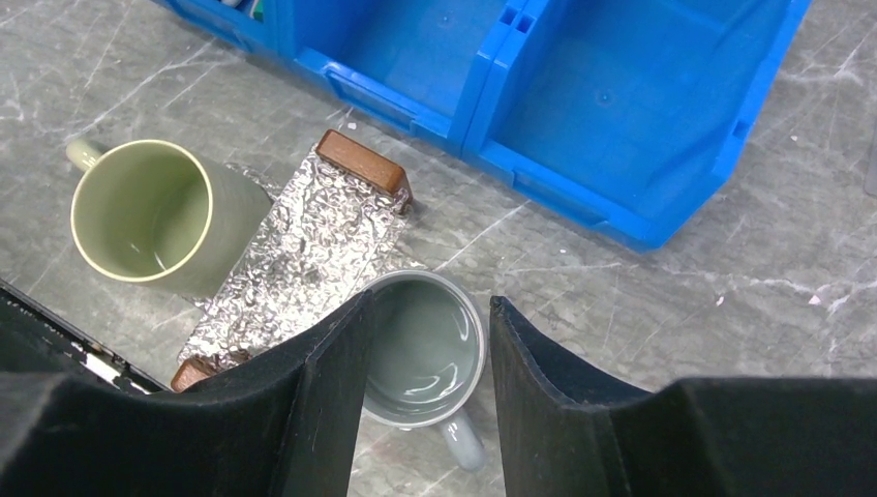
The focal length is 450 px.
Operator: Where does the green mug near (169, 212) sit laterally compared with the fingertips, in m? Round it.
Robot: 0.21 meters left.
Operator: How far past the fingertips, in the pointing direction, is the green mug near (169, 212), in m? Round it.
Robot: Roughly 0.16 meters.
